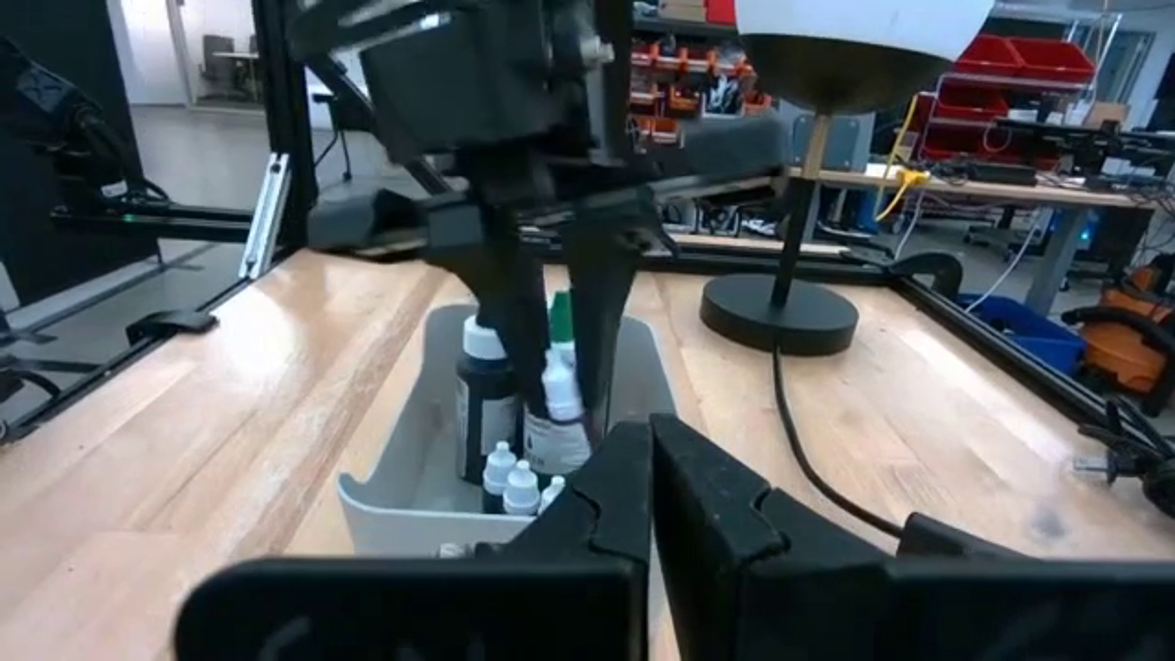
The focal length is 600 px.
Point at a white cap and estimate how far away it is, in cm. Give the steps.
Pixel: (560, 386)
Edges: (553, 350), (568, 418)
Span in pixels = √((568 - 553)² + (418 - 350)²) = 70 px
Real span ≈ 2.8 cm
Distance = focal length × real span / span in pixels = 600 × 2.8 / 70 = 24.0 cm
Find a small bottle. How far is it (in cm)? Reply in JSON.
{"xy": [500, 461], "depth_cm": 29.9}
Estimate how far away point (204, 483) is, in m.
0.327
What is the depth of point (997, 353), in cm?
56.2
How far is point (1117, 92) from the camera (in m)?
3.648
